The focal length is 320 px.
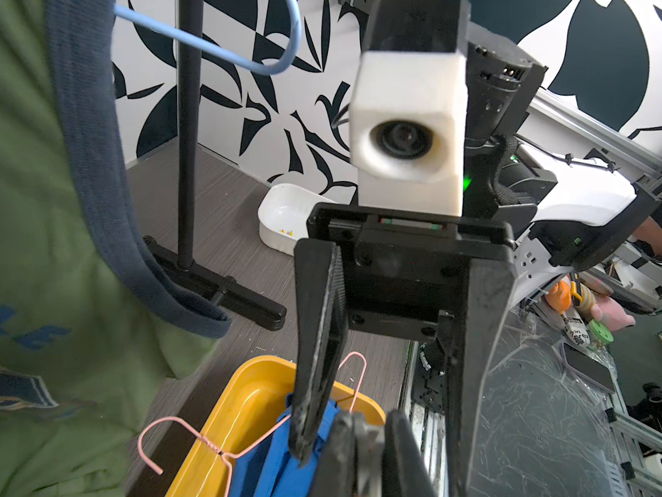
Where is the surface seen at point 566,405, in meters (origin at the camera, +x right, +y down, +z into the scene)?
(0.543, 0.339, 0.682)

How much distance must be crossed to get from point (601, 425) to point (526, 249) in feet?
1.86

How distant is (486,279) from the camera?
0.405 feet

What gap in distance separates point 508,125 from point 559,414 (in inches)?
28.93

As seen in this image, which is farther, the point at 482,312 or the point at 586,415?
the point at 586,415

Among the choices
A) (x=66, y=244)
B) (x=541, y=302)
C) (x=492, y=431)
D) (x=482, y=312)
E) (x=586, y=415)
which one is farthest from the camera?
(x=541, y=302)

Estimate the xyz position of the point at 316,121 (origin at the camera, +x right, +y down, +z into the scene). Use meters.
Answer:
(-0.028, -0.283, 0.773)

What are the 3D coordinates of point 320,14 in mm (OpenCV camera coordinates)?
(-17, -428, 633)

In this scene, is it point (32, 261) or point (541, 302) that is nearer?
point (32, 261)

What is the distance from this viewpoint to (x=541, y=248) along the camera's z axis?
41.8 centimetres

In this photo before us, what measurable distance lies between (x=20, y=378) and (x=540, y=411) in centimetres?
82.4

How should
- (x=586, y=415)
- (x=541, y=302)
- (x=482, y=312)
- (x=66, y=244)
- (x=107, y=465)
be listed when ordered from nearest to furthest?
(x=482, y=312) < (x=66, y=244) < (x=107, y=465) < (x=586, y=415) < (x=541, y=302)

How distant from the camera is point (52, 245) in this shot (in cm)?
18.3

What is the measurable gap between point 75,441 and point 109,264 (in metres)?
0.28

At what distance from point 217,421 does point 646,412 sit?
157.5cm

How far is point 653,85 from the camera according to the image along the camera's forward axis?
50.9cm

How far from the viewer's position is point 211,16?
0.71 m

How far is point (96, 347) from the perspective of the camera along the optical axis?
252 mm

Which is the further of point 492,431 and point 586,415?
point 586,415

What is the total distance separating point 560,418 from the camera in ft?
2.15

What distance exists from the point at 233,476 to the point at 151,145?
0.69 meters

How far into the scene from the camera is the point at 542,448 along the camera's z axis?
0.60 meters

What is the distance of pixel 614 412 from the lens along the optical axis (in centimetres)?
68.1
